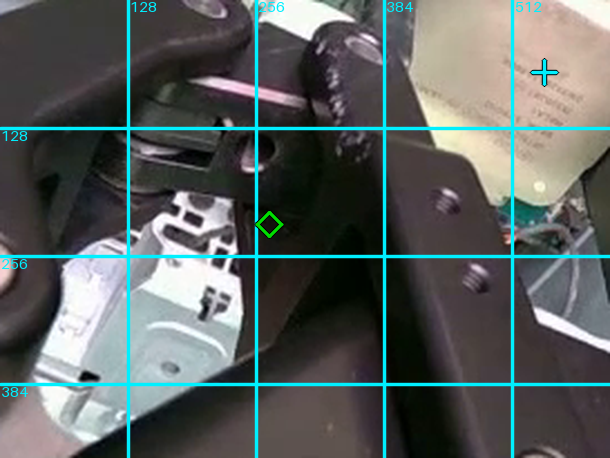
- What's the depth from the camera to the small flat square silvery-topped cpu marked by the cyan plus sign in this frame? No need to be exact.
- 14 cm
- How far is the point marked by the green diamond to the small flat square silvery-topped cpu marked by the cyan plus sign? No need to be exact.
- 6 cm
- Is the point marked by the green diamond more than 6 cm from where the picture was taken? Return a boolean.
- true
